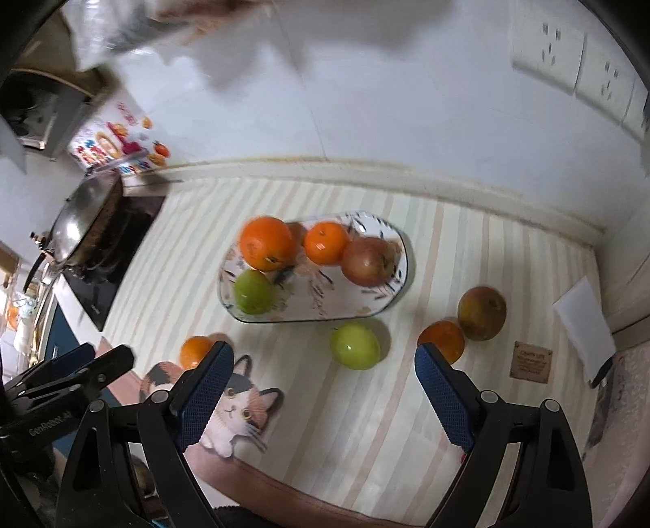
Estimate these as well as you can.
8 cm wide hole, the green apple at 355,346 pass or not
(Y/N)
Y
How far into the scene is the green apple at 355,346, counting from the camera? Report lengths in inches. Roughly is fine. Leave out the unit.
10
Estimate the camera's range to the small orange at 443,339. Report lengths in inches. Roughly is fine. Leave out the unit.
9
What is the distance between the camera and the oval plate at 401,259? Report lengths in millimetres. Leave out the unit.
315
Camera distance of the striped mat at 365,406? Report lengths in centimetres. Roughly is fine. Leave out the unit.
27
